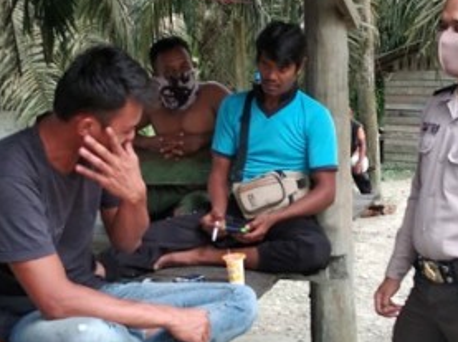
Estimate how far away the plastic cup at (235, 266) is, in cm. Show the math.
Opposite edges: (233, 251), (233, 284)
Physical size ≈ 13.6 cm
Size in pixels = 284 - 251 = 33 px
Focal length ≈ 760 px
Distance from the camera = focal length · physical size / size in pixels = 760 · 13.6 / 33 = 313.2 cm
